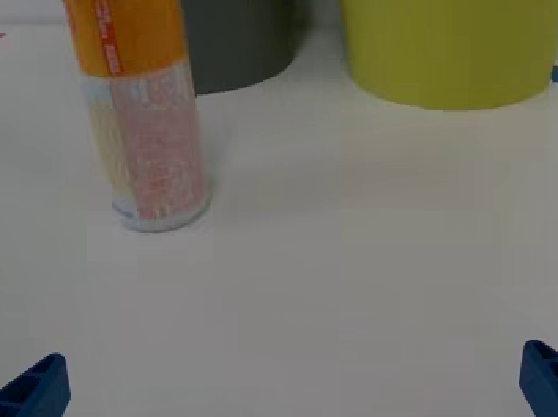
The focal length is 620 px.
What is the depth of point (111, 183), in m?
0.312
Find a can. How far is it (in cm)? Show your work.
Location: (125, 22)
Edges: (86, 99), (192, 81)
Size in the image = √((192 - 86)² + (99 - 81)²) = 108 px
Actual size ≈ 5.0 cm
Distance from the camera = focal length × actual size / size in the image = 620 × 5.0 / 108 = 28.7 cm
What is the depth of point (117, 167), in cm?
30.2
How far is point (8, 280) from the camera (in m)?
0.295
